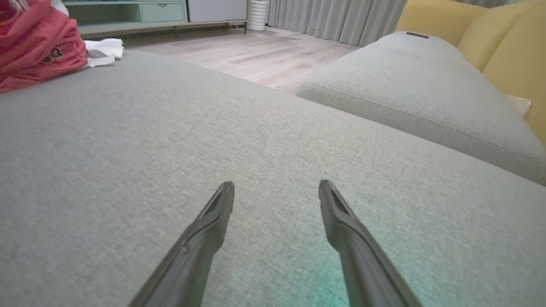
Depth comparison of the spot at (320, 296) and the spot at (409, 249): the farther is the spot at (409, 249).
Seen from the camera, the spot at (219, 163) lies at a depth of 162 mm.
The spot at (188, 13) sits 2012 mm from the camera.
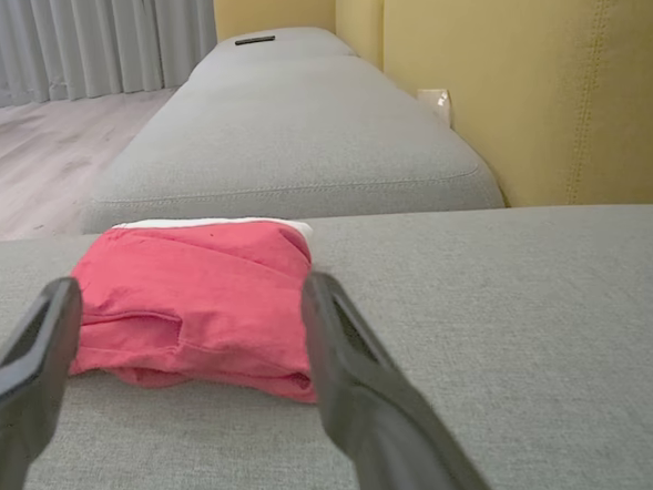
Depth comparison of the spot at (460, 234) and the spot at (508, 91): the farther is the spot at (508, 91).
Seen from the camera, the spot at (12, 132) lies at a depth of 2790 mm.
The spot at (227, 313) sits 258 mm from the camera.
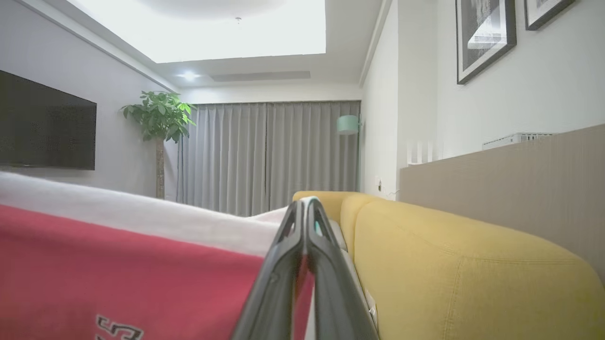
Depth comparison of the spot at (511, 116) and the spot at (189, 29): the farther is the spot at (189, 29).
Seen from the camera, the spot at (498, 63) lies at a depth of 1024 mm.
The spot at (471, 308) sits 368 mm from the camera.
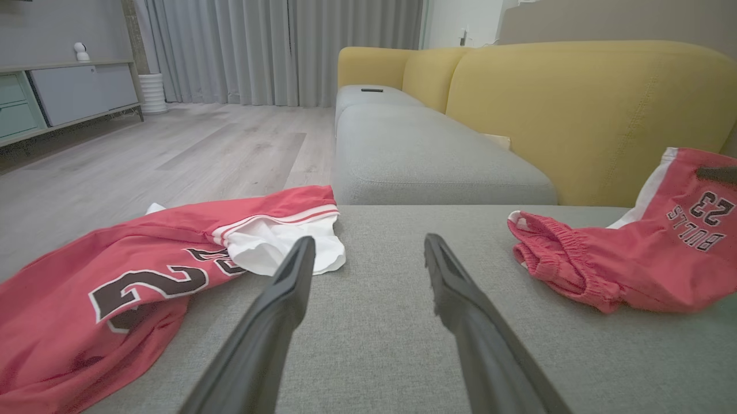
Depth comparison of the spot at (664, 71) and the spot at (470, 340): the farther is the spot at (664, 71).
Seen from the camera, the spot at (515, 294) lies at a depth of 279 mm.
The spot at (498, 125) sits 1068 mm from the camera.
